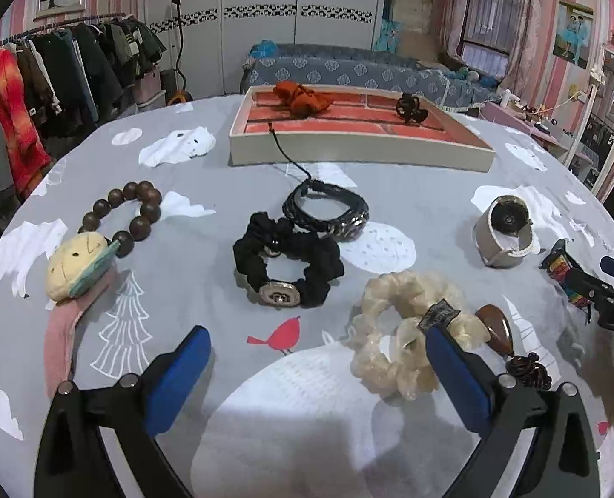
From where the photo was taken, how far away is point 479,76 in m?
2.031

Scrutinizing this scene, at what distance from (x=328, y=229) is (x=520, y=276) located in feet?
0.562

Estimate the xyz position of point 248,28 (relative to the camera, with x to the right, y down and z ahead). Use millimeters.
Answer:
(-751, -2721, 2327)

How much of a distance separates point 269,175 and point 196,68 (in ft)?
11.579

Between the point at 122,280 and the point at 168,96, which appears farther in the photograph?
the point at 168,96

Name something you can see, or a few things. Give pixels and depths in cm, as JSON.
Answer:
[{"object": "cloth", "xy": [214, 395], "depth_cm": 11.3}]

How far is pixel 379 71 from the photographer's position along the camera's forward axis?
1291mm

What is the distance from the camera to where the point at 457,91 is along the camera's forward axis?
1380 millimetres

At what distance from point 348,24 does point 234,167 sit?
3569 mm

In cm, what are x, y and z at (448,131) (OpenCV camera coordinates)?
(23.8, -20.1, 36.7)

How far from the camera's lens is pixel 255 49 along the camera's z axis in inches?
84.38

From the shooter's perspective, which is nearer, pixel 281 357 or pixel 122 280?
pixel 281 357

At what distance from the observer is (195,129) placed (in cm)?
32.0

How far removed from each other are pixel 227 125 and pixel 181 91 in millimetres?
3048

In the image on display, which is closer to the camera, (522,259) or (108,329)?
(108,329)

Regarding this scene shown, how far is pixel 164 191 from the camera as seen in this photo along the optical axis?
0.228 m

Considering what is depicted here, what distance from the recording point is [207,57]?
2506 mm

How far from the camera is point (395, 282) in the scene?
5.09 inches
